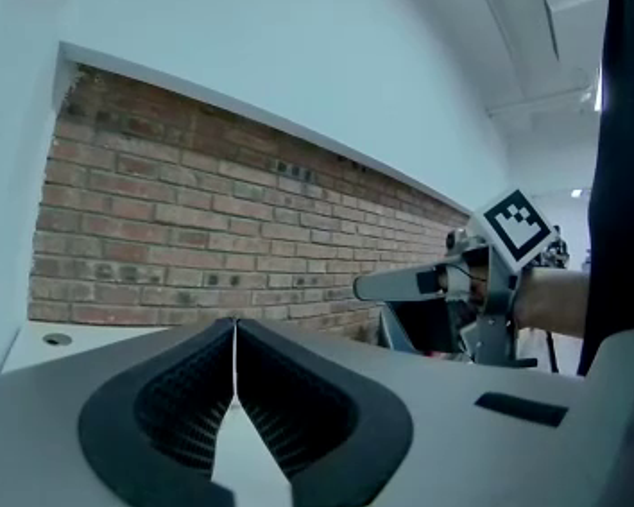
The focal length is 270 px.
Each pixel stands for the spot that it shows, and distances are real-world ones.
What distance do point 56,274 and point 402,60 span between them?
1829 mm

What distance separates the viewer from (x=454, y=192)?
6.285 feet

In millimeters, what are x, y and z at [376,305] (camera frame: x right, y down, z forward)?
(326, 282, 1539)

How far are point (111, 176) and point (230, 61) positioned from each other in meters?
0.462

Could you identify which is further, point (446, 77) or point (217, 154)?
point (446, 77)

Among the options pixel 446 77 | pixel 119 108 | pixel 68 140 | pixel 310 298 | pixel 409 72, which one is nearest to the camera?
pixel 68 140

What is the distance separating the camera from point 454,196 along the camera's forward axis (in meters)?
1.918

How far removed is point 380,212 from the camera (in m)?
1.477

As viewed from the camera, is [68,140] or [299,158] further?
[299,158]

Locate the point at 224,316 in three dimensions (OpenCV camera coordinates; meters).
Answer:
(-0.291, 0.214, 0.861)

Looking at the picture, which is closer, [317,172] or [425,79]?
[317,172]

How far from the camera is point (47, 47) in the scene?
247 millimetres

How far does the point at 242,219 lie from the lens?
0.864 meters

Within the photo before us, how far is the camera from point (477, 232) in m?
0.272

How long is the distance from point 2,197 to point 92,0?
1.655ft

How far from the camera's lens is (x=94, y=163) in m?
0.502

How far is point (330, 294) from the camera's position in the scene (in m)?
1.238

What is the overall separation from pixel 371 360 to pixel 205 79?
72.2 cm

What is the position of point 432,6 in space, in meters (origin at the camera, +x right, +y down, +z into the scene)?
(1.213, -2.082, 1.838)

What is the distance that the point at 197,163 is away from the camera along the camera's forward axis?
720 mm

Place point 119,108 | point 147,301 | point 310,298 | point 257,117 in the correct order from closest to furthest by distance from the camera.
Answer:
point 119,108, point 147,301, point 257,117, point 310,298

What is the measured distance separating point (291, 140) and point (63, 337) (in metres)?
0.966

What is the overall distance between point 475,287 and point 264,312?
814 millimetres
